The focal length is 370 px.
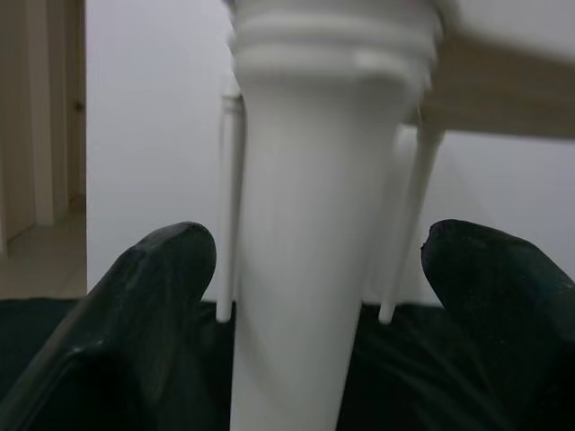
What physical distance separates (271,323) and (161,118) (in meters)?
0.505

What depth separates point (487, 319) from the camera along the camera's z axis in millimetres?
73

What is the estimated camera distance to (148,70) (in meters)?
0.524

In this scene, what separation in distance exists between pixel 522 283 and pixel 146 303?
66 mm

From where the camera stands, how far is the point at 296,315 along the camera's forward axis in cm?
10.0

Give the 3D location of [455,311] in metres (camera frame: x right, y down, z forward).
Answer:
(0.039, 0.023, 0.086)

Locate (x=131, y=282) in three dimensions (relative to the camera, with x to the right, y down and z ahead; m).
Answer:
(-0.027, 0.012, 0.063)

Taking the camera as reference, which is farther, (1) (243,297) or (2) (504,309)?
(1) (243,297)

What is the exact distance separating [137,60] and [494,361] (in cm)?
57.6

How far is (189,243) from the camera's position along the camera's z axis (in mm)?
90

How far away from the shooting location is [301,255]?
0.095 meters

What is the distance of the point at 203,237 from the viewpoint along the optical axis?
10.2cm

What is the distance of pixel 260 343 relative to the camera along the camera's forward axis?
0.107m

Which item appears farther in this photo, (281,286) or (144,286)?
(281,286)

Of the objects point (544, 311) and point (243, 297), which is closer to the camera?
point (544, 311)

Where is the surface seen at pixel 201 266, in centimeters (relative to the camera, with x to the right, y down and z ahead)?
(-2.4, 1.4, 10.0)

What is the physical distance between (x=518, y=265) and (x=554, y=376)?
0.74 inches

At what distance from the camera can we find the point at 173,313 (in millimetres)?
72

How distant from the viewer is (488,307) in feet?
0.237

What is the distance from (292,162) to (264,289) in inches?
1.44
